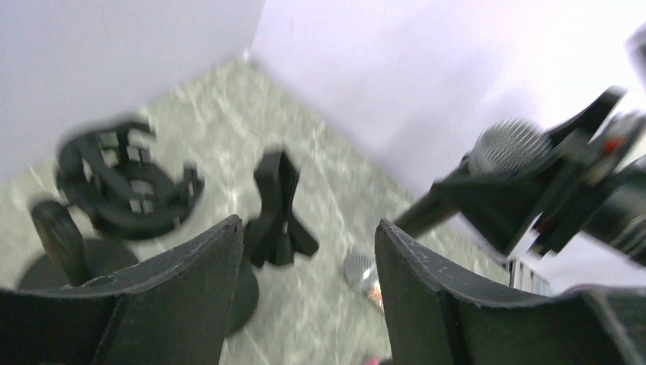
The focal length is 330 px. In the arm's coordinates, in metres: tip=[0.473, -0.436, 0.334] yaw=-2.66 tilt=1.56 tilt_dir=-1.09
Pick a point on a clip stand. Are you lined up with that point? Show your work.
Clip stand: pixel (276, 236)
Going straight down, the gripper lands at: (206, 352)
Gap right in the image ≈ 0.004 m
Gap up in the image ≈ 0.026 m
Image right, in the arm's axes = (cos(yaw), sin(yaw)) = (cos(-2.66), sin(-2.66)) = (-0.886, -0.463)
Image up, in the arm's axes = (-sin(yaw), cos(yaw)) = (0.463, -0.886)
Move = gap right × image right + gap up × image up = 0.004 × (-0.886, -0.463) + 0.026 × (0.463, -0.886) = (0.008, -0.025) m
New position = tip + move = (0.473, -0.436) + (0.008, -0.025) = (0.481, -0.461) m
Distance to move = √(0.008² + (-0.025)²) = 0.026 m
Lined up (within 0.02 m)? 0.026 ≥ 0.02, so no
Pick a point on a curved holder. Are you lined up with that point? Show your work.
Curved holder: pixel (131, 214)
Going straight down, the gripper lands at: (206, 352)
Gap right in the image ≈ -0.090 m
Gap up in the image ≈ 0.047 m
Image right, in the arm's axes = (cos(yaw), sin(yaw)) = (cos(-2.66), sin(-2.66)) = (-0.886, -0.463)
Image up, in the arm's axes = (-sin(yaw), cos(yaw)) = (0.463, -0.886)
Move = gap right × image right + gap up × image up = -0.090 × (-0.886, -0.463) + 0.047 × (0.463, -0.886) = (0.102, 0.000) m
New position = tip + move = (0.473, -0.436) + (0.102, 0.000) = (0.575, -0.436) m
Distance to move = √(0.102² + 0.000²) = 0.102 m
Lined up (within 0.02 m)? 0.102 ≥ 0.02, so no
